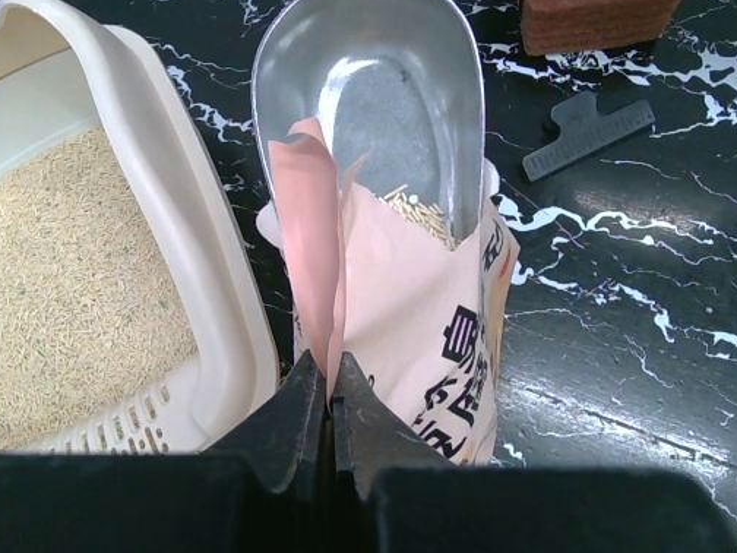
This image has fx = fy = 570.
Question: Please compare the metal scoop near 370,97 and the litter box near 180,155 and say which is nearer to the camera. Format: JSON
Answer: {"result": "metal scoop"}

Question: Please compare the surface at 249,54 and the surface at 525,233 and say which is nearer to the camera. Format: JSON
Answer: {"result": "surface at 525,233"}

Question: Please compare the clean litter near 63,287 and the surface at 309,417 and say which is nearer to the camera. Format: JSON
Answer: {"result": "surface at 309,417"}

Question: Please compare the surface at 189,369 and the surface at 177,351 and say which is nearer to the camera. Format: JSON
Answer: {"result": "surface at 189,369"}

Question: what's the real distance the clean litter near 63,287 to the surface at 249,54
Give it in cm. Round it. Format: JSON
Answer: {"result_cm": 25}

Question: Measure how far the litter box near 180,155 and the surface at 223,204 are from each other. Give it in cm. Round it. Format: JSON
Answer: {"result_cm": 5}

